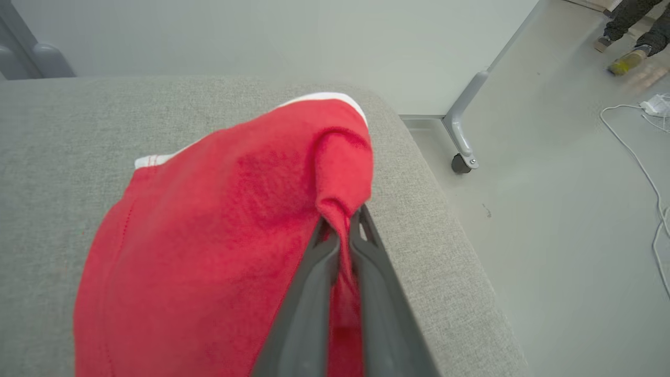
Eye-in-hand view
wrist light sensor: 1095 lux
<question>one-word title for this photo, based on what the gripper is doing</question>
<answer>Pinching</answer>
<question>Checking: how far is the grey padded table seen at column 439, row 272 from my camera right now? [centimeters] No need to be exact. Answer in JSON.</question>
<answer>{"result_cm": 21}</answer>
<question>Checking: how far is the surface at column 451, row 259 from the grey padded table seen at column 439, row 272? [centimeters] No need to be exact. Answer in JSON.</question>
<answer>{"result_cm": 2}</answer>
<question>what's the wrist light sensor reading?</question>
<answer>The wrist light sensor reads 1095 lux.</answer>
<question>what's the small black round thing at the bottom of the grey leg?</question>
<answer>It's a caster wheel.</answer>
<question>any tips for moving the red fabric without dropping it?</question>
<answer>Keep the jaws closed on the bunched fold and lift slowly so the soft fabric doesn't slip out.</answer>
